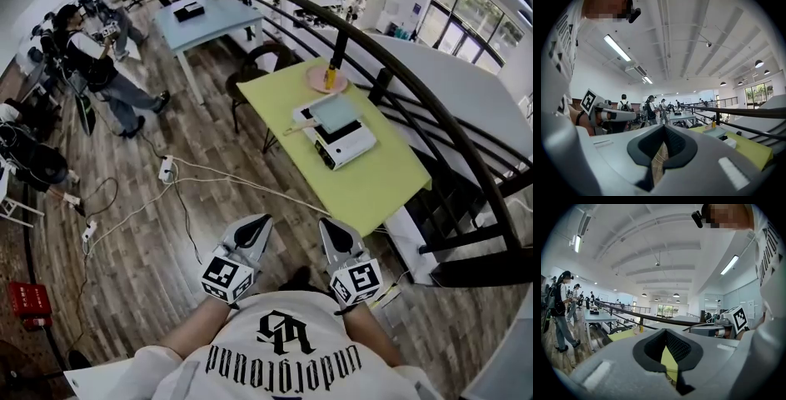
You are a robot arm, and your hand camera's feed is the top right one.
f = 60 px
I'd like to know the distance between point (649, 70) and point (689, 70).
Options: 6.6 meters | 13.5 meters | 27.3 meters | 3.3 meters
=> 3.3 meters
Point (627, 48) vs point (641, 52): is the first one nearer the camera?
Options: Yes | No
=> Yes
what is distance of point (649, 70) to the camera
Options: 1.7 meters | 16.6 meters | 3.7 meters | 7.8 meters
=> 3.7 meters
Please identify which of point (677, 82) and point (679, 68) is nearest the camera.
Options: point (679, 68) | point (677, 82)
=> point (679, 68)
